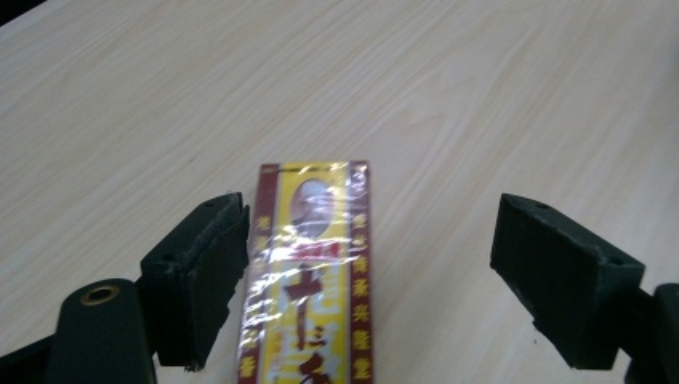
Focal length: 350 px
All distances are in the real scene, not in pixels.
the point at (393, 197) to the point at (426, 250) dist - 36 millimeters.
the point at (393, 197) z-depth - 205 millimeters.
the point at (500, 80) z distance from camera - 239 millimeters.
